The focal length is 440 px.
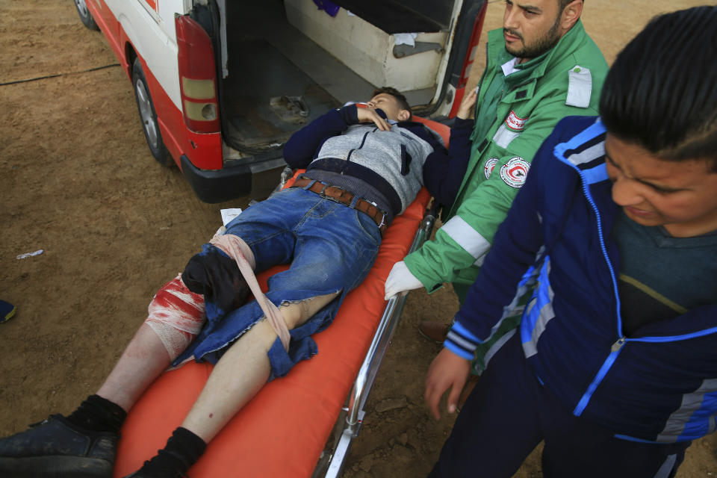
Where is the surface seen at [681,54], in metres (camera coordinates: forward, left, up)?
(0.76, -0.56, 0.32)

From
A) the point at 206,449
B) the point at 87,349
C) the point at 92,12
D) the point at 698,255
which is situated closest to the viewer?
the point at 698,255

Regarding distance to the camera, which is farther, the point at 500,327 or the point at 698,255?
the point at 500,327

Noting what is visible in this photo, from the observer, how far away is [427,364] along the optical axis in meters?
2.79

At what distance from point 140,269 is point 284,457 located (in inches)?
80.4

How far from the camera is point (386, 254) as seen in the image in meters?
2.28

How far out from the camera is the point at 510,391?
145 centimetres

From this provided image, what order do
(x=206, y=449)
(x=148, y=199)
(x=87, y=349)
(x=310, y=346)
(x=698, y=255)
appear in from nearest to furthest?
(x=698, y=255) → (x=206, y=449) → (x=310, y=346) → (x=87, y=349) → (x=148, y=199)

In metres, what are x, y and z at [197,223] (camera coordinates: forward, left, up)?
(3.38, 1.25, 0.12)

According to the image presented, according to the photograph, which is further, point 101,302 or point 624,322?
point 101,302

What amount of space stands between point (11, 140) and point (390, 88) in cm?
341

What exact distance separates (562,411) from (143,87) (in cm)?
349

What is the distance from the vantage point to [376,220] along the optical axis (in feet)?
7.22

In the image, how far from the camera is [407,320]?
9.94 feet

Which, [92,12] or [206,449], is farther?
[92,12]

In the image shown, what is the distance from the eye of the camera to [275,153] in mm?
2895

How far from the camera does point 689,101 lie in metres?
0.75

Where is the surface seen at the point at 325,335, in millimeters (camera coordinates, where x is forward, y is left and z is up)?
(1808, 137, -400)

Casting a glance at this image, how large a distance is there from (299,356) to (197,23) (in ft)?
5.81

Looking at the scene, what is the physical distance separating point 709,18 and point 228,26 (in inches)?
220

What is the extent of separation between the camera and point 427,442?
7.93ft

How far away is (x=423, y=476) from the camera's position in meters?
2.28

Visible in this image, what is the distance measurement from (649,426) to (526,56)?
1.43 meters
